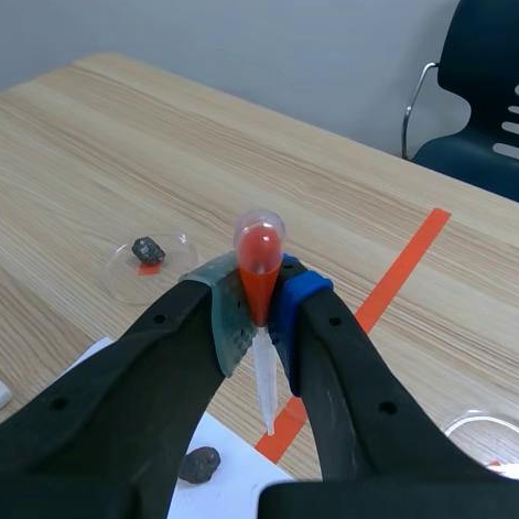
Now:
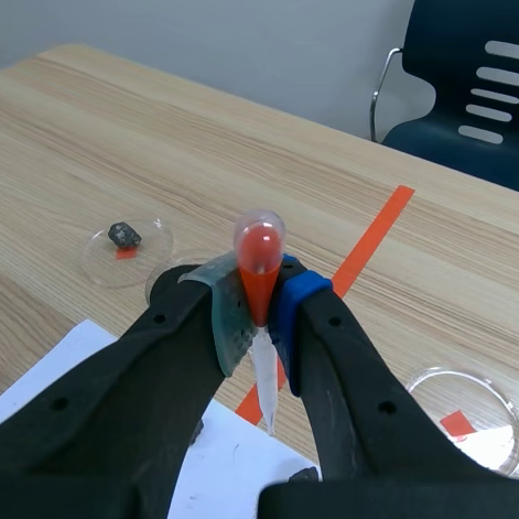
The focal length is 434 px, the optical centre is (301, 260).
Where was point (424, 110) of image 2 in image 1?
[458, 126]
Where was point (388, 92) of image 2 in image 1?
[422, 107]
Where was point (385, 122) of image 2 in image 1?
[416, 138]
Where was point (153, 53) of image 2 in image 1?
[186, 62]
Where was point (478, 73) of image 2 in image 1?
[517, 90]
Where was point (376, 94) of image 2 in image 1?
[409, 109]
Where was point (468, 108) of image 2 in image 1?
[505, 125]
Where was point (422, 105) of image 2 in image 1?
[456, 121]
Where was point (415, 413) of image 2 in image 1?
on the gripper
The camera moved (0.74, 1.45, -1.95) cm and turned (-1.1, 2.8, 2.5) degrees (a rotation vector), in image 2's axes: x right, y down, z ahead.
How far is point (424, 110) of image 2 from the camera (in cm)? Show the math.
Same point in image 1: (458, 126)
Lens distortion: small
With the camera's turn undone = (458, 126) rotated by (1.1, -2.8, -2.5) degrees = (429, 113)
Shift in x = 429 - 424 = 5 px, too small to triangulate
Depth ≈ 116.1 cm
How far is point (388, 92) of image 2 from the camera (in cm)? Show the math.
Same point in image 1: (422, 107)
Lens distortion: small
With the camera's turn undone = (422, 107) rotated by (1.1, -2.8, -2.5) degrees = (393, 95)
Shift in x = 393 - 388 = 5 px, too small to triangulate
Depth ≈ 113.0 cm
